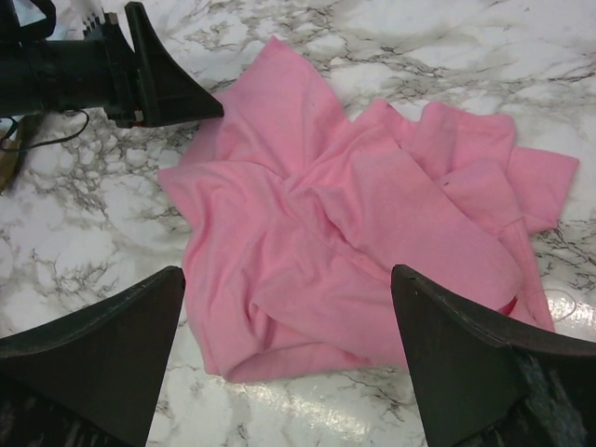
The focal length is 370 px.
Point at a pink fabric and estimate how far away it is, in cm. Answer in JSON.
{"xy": [303, 200], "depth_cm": 31.4}
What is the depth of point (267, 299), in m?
0.296
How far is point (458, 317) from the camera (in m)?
0.089
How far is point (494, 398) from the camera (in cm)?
7.0
